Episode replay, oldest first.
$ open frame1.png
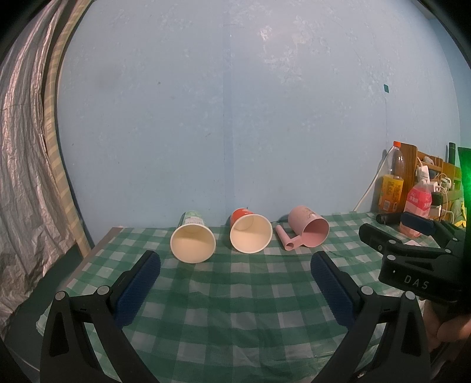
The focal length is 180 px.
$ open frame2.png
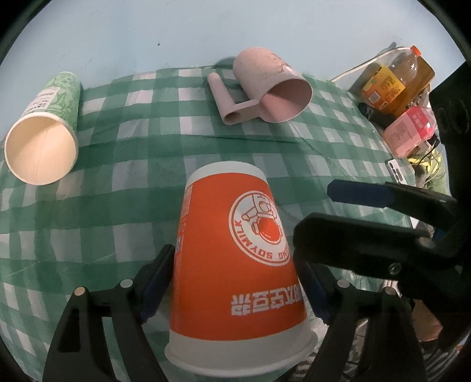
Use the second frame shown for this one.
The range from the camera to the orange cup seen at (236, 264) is 2.9 inches.
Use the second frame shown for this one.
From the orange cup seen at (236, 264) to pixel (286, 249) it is 1.2 inches.
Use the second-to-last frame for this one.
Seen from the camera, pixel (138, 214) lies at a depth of 18.0 inches.
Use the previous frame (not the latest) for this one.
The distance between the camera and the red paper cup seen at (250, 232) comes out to 15.8 inches.
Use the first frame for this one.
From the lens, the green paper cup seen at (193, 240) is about 14.7 inches away.
